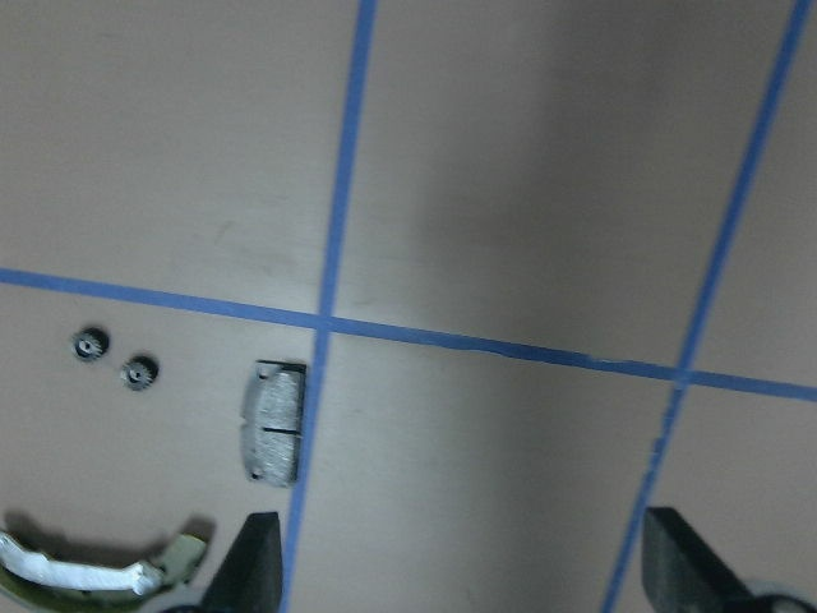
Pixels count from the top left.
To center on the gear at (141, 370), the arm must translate left.
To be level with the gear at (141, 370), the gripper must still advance twenty-four centimetres.
